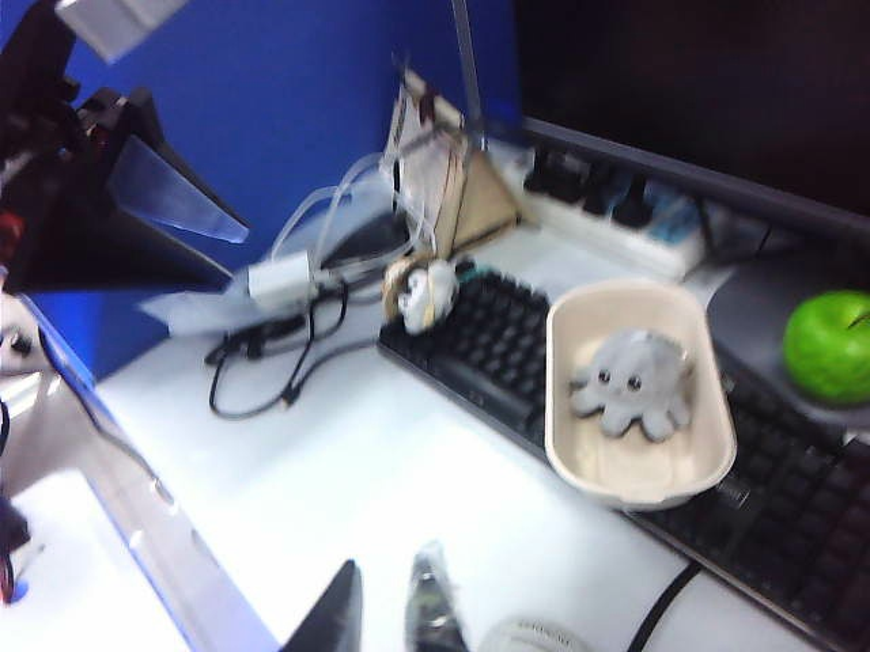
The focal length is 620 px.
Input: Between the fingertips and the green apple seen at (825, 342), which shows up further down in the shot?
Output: the fingertips
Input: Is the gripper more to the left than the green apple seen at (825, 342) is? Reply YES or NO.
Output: YES
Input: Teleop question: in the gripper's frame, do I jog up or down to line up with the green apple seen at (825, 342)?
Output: down
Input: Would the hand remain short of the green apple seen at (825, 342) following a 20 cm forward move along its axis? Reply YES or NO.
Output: YES
